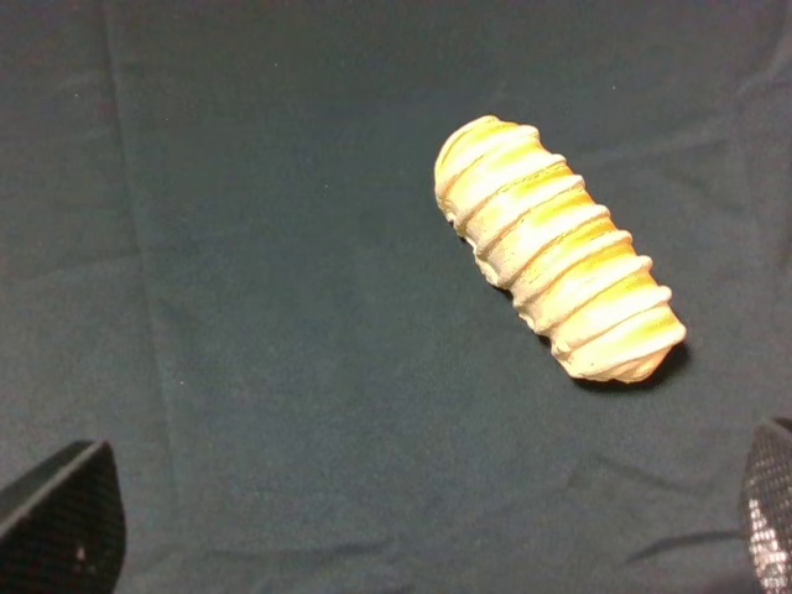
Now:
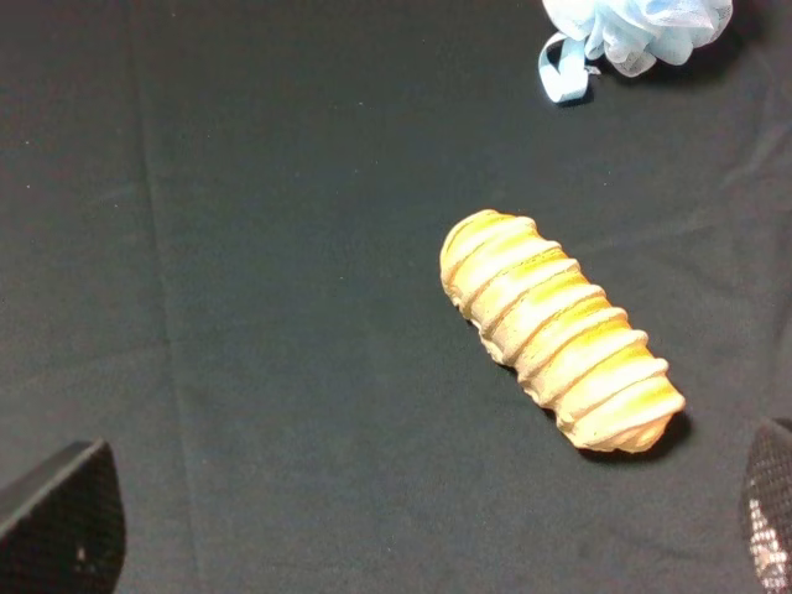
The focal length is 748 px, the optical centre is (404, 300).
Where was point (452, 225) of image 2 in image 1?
[449, 133]
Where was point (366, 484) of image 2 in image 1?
[353, 409]
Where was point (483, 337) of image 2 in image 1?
[478, 257]
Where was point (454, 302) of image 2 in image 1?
[448, 218]
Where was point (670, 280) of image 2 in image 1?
[676, 197]
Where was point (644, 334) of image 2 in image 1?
[648, 260]
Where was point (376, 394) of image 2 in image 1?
[364, 314]
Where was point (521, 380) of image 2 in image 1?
[517, 305]
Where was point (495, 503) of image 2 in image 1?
[485, 430]
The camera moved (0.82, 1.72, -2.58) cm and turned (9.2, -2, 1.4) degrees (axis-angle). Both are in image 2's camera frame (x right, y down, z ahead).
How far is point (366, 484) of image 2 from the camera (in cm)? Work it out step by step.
Match in image 1: (353, 409)
Lens distortion: small
With the camera's turn undone = (353, 409) rotated by (-9.2, 2, -1.4) degrees = (382, 536)
Disparity in y = 536 - 484 = 52 px
Pixels from centre = 536 - 300 = 236 px
Depth = (focal length × move down - pixels from centre × move ahead) / disparity = (748 × 1.72 - 236 × (-2.58)) / 52 = (1286.56 - (-608.88)) / 52 = 1895.44 / 52 = 36.5 cm
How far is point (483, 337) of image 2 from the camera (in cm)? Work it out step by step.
Match in image 1: (478, 257)
Lens distortion: small
With the camera's turn undone = (478, 257) rotated by (-9.2, 2, -1.4) degrees = (505, 375)
Disparity in y = 375 - 337 = 38 px
Pixels from centre = 375 - 300 = 75 px
Depth = (focal length × move down - pixels from centre × move ahead) / disparity = (748 × 1.72 - 75 × (-2.58)) / 38 = (1286.56 - (-193.5)) / 38 = 1480.06 / 38 = 38.9 cm
